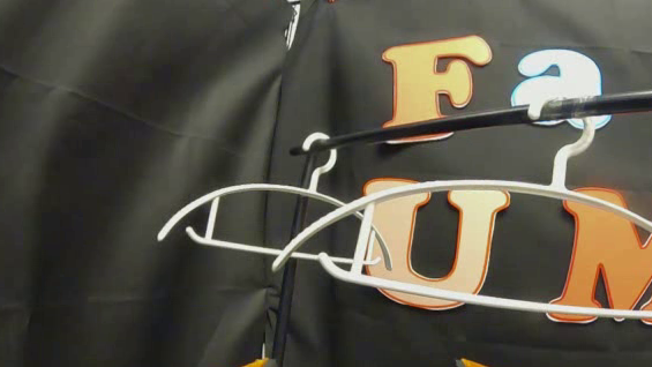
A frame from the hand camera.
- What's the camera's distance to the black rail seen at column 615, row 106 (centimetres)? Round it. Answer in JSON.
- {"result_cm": 20}
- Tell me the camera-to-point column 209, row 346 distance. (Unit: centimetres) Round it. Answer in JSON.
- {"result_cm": 74}
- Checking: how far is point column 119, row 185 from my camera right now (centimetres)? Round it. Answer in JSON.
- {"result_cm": 61}
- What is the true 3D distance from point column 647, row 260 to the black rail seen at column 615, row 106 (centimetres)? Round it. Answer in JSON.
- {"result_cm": 45}
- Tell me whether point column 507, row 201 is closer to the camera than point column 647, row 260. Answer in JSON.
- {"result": false}
